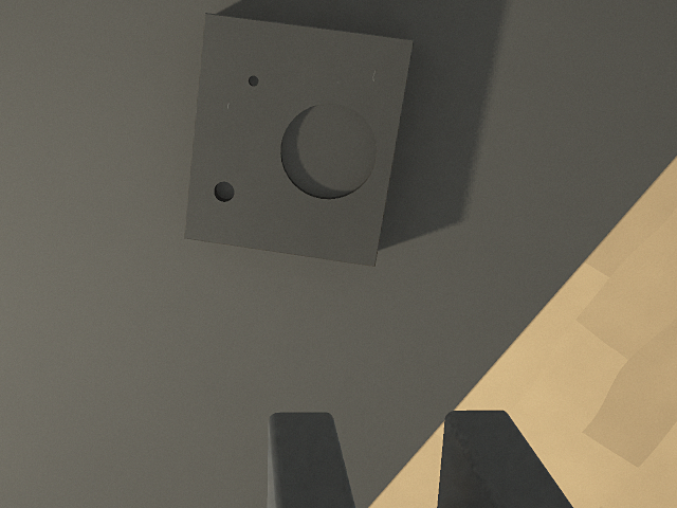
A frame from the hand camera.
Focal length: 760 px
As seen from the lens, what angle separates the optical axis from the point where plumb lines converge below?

16 deg

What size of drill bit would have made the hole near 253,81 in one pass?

0.005 metres

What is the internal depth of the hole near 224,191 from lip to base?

0.007 metres

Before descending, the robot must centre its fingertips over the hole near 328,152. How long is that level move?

0.018 metres

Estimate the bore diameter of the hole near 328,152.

0.047 metres

